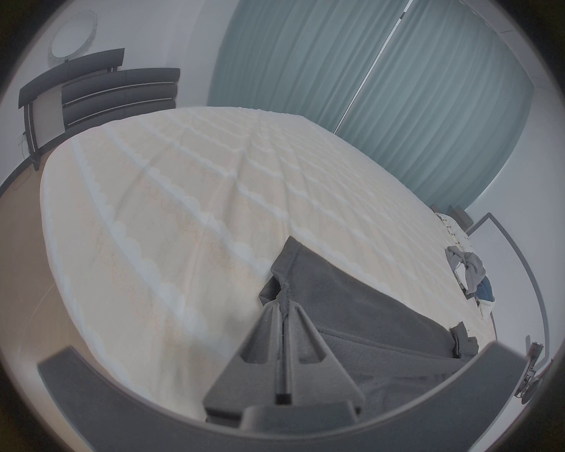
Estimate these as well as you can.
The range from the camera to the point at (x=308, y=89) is 44 in.
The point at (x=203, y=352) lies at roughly 3 in from the camera.
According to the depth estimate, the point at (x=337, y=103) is 44 in from the camera.
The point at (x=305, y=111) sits 50 in from the camera.
